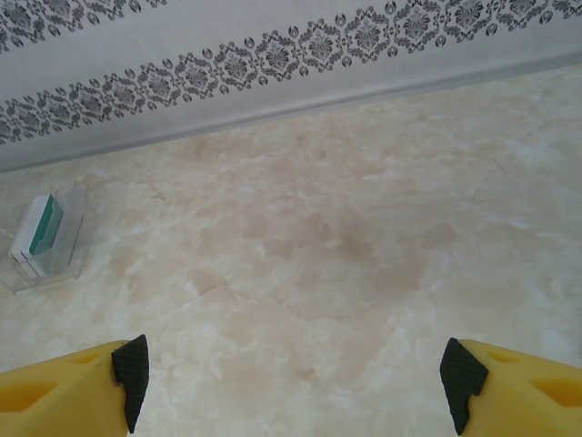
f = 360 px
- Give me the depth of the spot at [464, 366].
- 3.3 inches
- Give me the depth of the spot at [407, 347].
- 11.8 inches
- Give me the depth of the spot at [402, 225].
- 14.4 inches
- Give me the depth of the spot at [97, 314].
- 15.8 inches
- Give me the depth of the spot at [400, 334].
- 12.1 inches
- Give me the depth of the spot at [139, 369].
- 3.7 inches
